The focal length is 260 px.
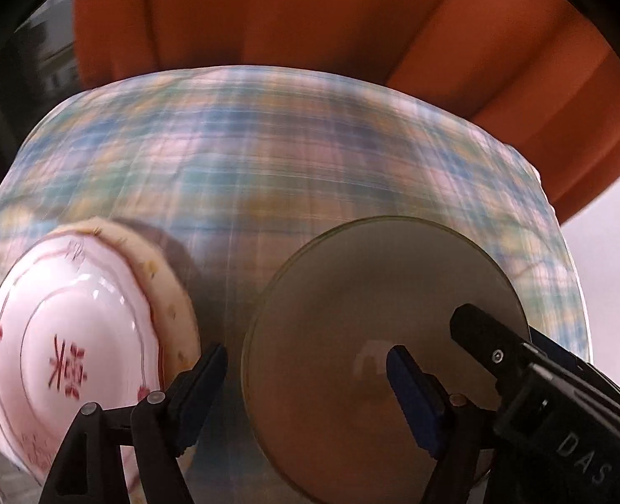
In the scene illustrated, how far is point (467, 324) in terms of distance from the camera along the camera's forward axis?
96 mm

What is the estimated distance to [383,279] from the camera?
115 mm

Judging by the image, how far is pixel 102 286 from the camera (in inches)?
4.67

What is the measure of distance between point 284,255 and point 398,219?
0.114m

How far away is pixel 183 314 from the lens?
0.126 metres

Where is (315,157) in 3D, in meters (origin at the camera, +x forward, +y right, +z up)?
(0.268, 0.006, 0.103)

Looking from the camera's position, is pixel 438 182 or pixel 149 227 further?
pixel 438 182

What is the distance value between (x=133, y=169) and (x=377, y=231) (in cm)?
24.9

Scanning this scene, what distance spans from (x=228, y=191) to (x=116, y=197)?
115 mm

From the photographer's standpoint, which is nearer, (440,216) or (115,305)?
(115,305)

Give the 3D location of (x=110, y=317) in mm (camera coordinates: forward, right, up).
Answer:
(119, -123, -37)

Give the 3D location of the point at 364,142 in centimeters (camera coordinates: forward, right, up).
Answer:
(30.5, 7.0, 14.2)

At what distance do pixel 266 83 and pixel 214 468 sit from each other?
1.530 ft

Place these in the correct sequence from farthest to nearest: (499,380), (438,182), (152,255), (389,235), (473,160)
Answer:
1. (473,160)
2. (438,182)
3. (152,255)
4. (389,235)
5. (499,380)

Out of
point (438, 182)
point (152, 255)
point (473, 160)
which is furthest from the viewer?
point (473, 160)

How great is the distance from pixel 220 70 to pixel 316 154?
0.259 m

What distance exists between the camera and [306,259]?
0.100m

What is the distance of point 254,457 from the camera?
4.95 inches

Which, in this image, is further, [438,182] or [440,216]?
[438,182]

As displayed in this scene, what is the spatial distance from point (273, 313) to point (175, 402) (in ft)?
0.160

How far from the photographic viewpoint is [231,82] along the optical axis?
32.3cm

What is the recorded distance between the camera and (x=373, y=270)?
11.3cm

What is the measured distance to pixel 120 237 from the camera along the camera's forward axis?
13.5 cm
